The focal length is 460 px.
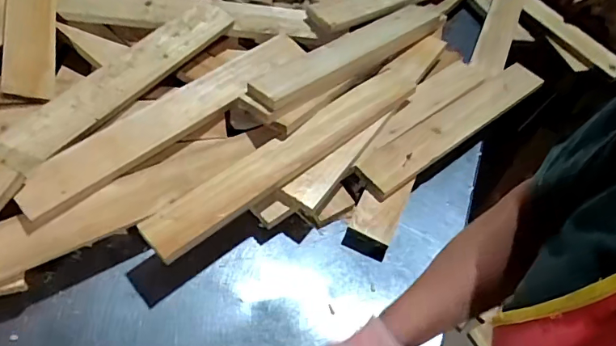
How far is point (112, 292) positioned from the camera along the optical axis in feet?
2.135

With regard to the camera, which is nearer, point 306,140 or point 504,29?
point 306,140

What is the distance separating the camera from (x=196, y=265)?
67.6 cm

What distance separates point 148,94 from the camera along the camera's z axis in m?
0.739

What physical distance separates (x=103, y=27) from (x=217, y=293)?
0.520 meters

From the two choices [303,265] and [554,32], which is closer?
[303,265]

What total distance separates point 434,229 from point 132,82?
1.764 feet

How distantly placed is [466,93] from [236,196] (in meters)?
0.488

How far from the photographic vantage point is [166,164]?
0.673 m

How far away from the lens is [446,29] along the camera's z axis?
42.79 inches

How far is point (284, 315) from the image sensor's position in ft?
2.097

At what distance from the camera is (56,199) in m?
0.616

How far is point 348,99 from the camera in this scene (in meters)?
0.791

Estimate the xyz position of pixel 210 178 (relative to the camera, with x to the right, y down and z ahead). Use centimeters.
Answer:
(-14.3, 0.8, 67.6)

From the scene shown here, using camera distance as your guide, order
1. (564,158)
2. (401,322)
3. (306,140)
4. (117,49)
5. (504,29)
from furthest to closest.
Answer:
(504,29) → (117,49) → (306,140) → (401,322) → (564,158)

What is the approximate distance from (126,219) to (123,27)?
39.0cm

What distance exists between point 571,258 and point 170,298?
0.515 metres

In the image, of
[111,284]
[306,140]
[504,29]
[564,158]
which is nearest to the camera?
[564,158]

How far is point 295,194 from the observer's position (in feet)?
2.272

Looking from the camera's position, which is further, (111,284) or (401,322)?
(111,284)

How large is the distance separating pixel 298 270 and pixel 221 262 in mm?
115

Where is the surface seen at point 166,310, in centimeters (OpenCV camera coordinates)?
(-19.5, 19.0, 63.6)

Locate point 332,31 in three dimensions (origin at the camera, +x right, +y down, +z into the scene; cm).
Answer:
(4.7, -26.9, 87.3)
